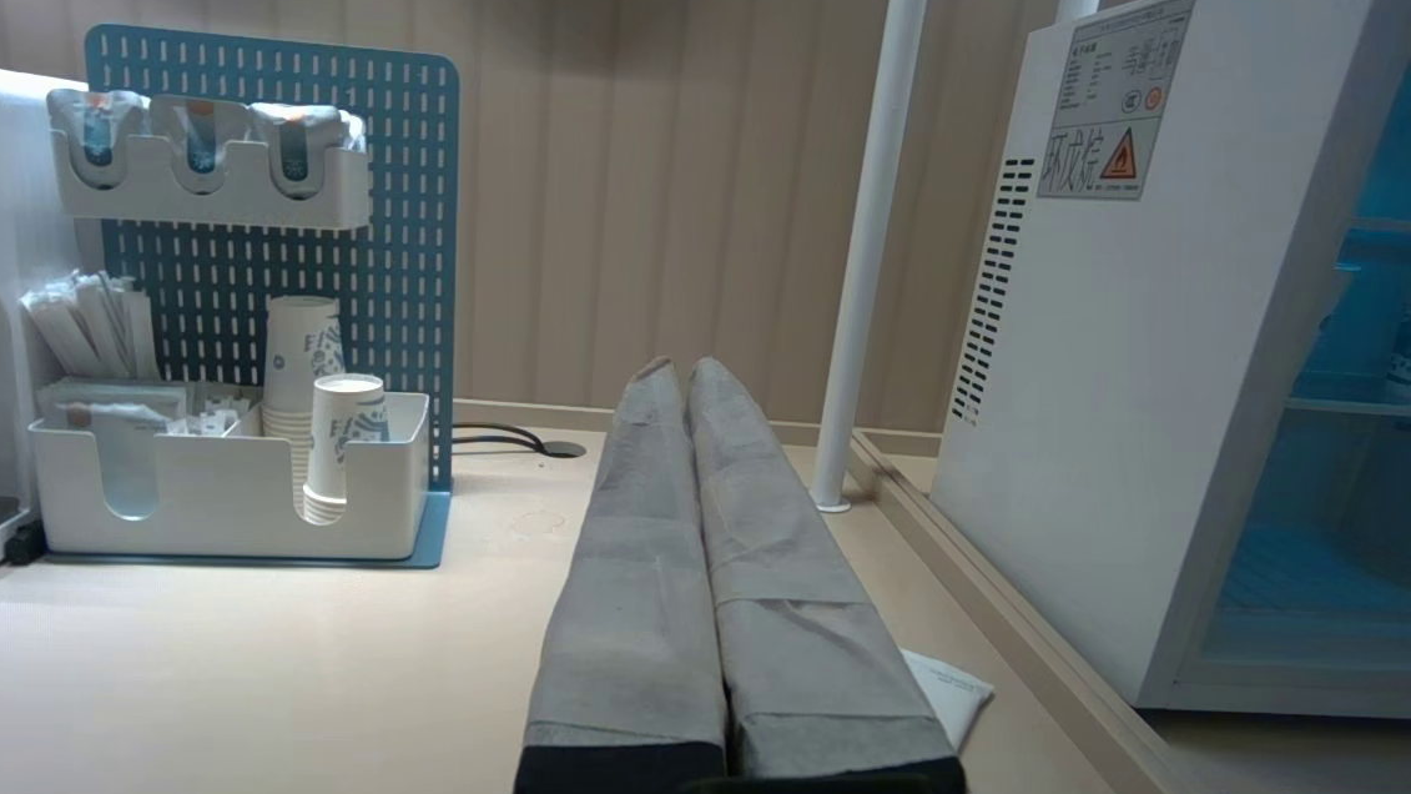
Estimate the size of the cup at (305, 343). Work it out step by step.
Real size ≈ 9.7 cm
Edge pixels: (302, 416), (307, 296)
Size in the image = √((307 − 302)² + (416 − 296)²) = 120 px
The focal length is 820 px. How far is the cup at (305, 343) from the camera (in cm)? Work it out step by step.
Depth = focal length × real size ÷ size in the image = 820 × 9.7 ÷ 120 = 66.3 cm
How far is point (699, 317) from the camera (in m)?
1.003
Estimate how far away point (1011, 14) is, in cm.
90.1
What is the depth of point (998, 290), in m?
0.717
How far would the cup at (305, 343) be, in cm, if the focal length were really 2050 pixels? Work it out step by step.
Depth = focal length × real size ÷ size in the image = 2050 × 9.7 ÷ 120 = 165.7 cm
